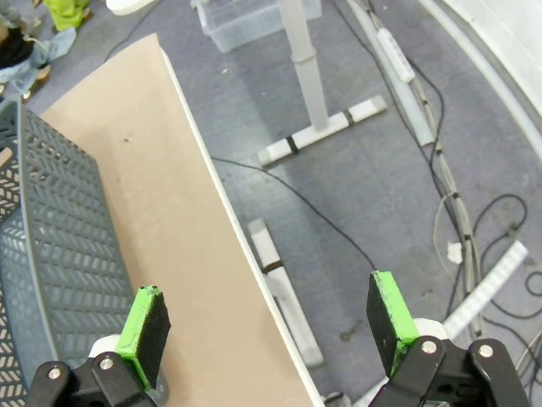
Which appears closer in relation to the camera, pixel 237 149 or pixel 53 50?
pixel 237 149

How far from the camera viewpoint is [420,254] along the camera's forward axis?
1.080 m

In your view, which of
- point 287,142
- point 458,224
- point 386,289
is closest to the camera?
point 386,289

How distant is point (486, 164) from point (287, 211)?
721 millimetres

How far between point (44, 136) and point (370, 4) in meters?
1.519

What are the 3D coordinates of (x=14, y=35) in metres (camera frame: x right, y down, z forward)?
(-1.505, -0.991, 1.565)

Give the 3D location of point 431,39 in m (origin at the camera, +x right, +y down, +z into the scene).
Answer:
(0.656, -0.675, 1.273)

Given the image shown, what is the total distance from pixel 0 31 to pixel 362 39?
6.331 feet

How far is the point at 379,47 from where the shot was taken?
131.0 centimetres

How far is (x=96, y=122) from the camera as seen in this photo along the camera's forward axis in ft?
1.268

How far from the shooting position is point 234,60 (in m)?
1.468

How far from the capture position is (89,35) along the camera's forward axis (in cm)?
183.2

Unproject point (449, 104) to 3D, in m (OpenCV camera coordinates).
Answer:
(0.655, -0.366, 1.185)

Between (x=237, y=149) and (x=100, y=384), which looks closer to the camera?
(x=100, y=384)

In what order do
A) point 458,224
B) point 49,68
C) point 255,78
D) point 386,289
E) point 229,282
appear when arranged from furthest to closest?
point 49,68 → point 255,78 → point 458,224 → point 229,282 → point 386,289

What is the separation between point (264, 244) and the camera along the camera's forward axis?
1201 mm

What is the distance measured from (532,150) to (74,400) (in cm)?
142.3

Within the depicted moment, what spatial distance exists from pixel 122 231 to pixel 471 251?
3.498 feet

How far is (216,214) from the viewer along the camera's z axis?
1.032 feet

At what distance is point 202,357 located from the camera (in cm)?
28.3

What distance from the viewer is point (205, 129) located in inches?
55.22

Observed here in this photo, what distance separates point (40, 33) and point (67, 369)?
2.881m
